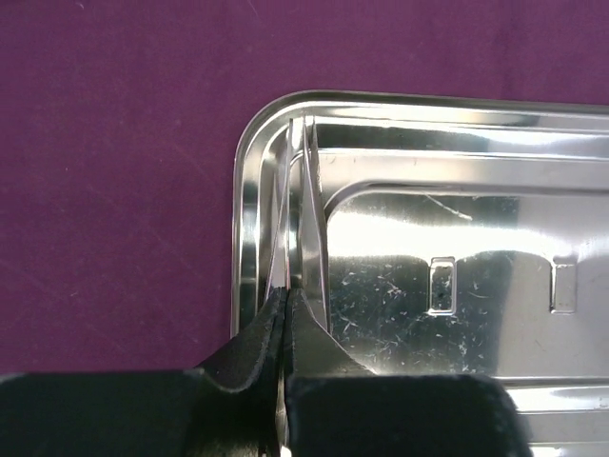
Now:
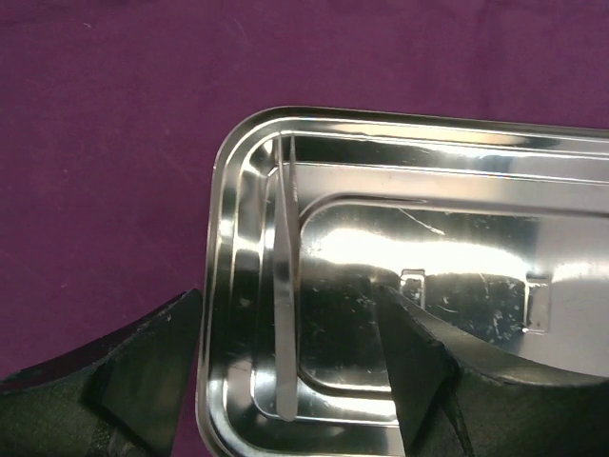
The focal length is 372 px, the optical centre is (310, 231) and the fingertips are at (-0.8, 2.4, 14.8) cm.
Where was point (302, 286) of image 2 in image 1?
[332, 280]
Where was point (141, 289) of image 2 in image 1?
[159, 294]
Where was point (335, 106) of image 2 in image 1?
[355, 89]
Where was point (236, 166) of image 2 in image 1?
[256, 156]
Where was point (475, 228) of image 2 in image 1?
[502, 211]
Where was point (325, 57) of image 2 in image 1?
[343, 38]
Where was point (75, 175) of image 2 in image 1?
[78, 173]
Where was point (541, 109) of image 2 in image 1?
[562, 87]
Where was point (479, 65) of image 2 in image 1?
[500, 44]
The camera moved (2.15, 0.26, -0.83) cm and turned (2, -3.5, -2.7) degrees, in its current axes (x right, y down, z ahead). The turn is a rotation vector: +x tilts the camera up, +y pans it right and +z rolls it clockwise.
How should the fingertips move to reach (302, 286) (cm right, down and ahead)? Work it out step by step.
Match in image 1: (332, 280)
Lens distortion: small
Without the rotation = (332, 280) rotated by (-2, 3.5, 2.7) degrees = (352, 295)
Parallax in x = 352 - 302 = 50 px
Pixels from centre = 352 - 310 = 42 px
Depth = (focal length * move right - pixels from centre * move ahead) / parallax = (372 * 2.15 - 42 * (-0.83)) / 50 = (799.8 - (-34.86)) / 50 = 834.66 / 50 = 16.7 cm
Right of the camera = (x - centre x) * depth / focal length = (302 - 310) * 16.7 / 372 = -0.4 cm
Down from the camera = (y - centre y) * depth / focal length = (286 - 231) * 16.7 / 372 = 2.5 cm
Offset = (right, down, depth) - fingertips = (-0.4, 2.5, 16.7) - (-0.8, 2.4, 14.8) = (0.4, 0.1, 1.9) cm
Between the fingers? maybe
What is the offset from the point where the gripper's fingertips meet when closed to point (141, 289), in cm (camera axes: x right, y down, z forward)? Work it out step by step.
Match in image 1: (159, 294)
Lens distortion: small
Without the rotation = (159, 294) rotated by (-2, 3.5, 2.7) degrees = (181, 299)
Parallax in x = 181 - 141 = 40 px
Pixels from centre = 181 - 310 = -129 px
Depth = (focal length * move right - pixels from centre * move ahead) / parallax = (372 * 2.15 - (-129) * (-0.83)) / 40 = (799.8 - 107.07) / 40 = 692.73 / 40 = 17.3 cm
Right of the camera = (x - centre x) * depth / focal length = (141 - 310) * 17.3 / 372 = -7.9 cm
Down from the camera = (y - centre y) * depth / focal length = (289 - 231) * 17.3 / 372 = 2.7 cm
Offset = (right, down, depth) - fingertips = (-7.9, 2.7, 17.3) - (-0.8, 2.4, 14.8) = (-7.1, 0.3, 2.5) cm
Between the fingers? no
